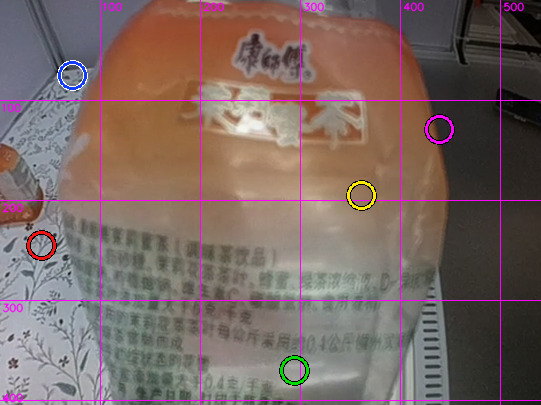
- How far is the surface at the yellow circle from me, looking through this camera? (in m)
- 0.053 meters
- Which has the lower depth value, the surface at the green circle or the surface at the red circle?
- the surface at the green circle
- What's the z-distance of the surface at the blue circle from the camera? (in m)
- 0.870 meters
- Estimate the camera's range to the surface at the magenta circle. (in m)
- 0.633 meters
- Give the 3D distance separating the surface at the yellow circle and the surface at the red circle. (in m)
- 0.603 meters
